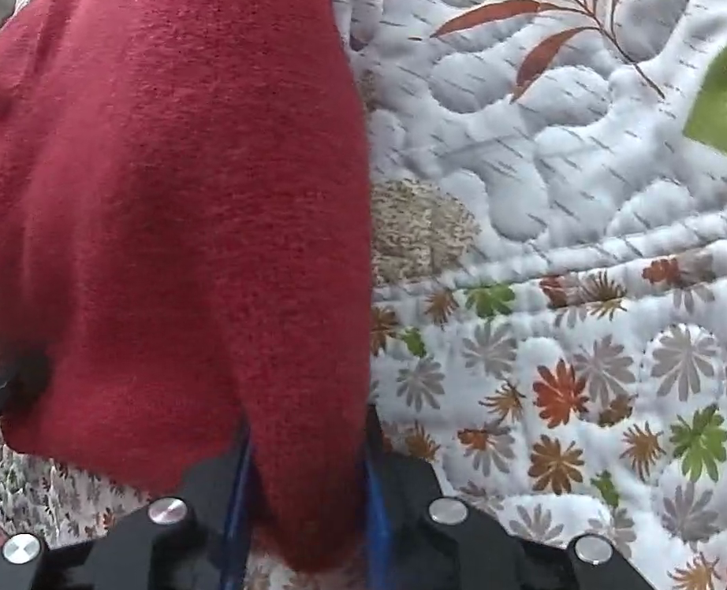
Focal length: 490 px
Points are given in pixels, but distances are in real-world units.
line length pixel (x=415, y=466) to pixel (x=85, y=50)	17.7 cm
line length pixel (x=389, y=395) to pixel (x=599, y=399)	5.5 cm
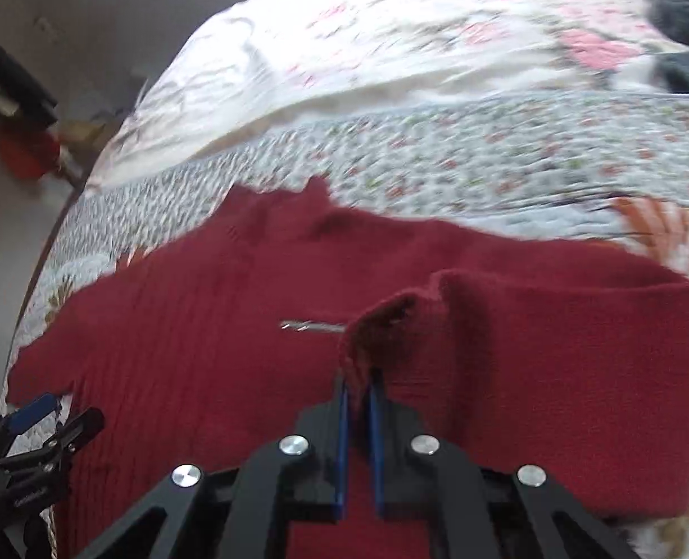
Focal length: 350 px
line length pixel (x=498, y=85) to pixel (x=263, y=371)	39.6 cm
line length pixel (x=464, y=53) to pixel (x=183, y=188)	45.4 cm
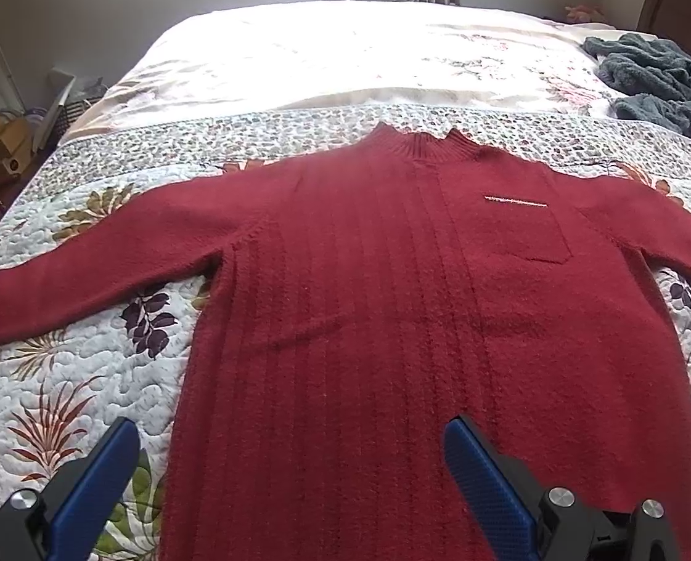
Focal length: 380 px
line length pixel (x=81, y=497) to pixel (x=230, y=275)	26.3 cm
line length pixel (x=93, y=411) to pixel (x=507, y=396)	32.9 cm
